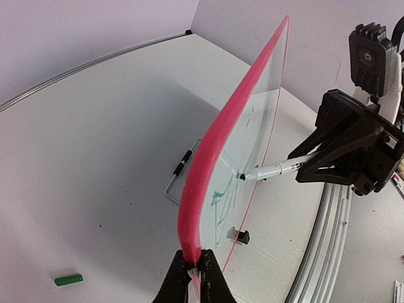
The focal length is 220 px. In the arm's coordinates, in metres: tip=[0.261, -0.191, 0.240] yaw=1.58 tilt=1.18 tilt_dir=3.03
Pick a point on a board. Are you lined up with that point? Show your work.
Board: pixel (213, 151)
Going straight down, the gripper lands at: (153, 285)
Gap right in the image ≈ -0.011 m (as if seen from straight overhead; perspective puts the point's pixel right of the landing spot)
Gap up in the image ≈ 0.018 m
Image right, in the arm's axes = (cos(yaw), sin(yaw)) = (cos(1.58), sin(1.58)) = (-0.009, 1.000)
Image up, in the arm's axes = (-sin(yaw), cos(yaw)) = (-1.000, -0.009)
Move = gap right · image right + gap up · image up = -0.011 · (-0.009, 1.000) + 0.018 · (-1.000, -0.009) = (-0.018, -0.011) m
Goal = tip + move = (0.261, -0.191) + (-0.018, -0.011) = (0.243, -0.202) m
Length of the move = √((-0.018)² + (-0.011)²) = 0.021 m
Lined up (within 0.02 m)? 0.021 ≥ 0.02, so no
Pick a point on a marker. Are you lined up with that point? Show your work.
Marker: pixel (278, 169)
Going straight down, the gripper lands at: (153, 285)
Gap right in the image ≈ 0.059 m
Gap up in the image ≈ 0.060 m
Image right, in the arm's axes = (cos(yaw), sin(yaw)) = (cos(1.58), sin(1.58)) = (-0.009, 1.000)
Image up, in the arm's axes = (-sin(yaw), cos(yaw)) = (-1.000, -0.009)
Move = gap right · image right + gap up · image up = 0.059 · (-0.009, 1.000) + 0.060 · (-1.000, -0.009) = (-0.061, 0.058) m
Goal = tip + move = (0.261, -0.191) + (-0.061, 0.058) = (0.200, -0.133) m
Length of the move = √((-0.061)² + 0.058²) = 0.084 m
Lined up (within 0.02 m)? 0.084 ≥ 0.02, so no
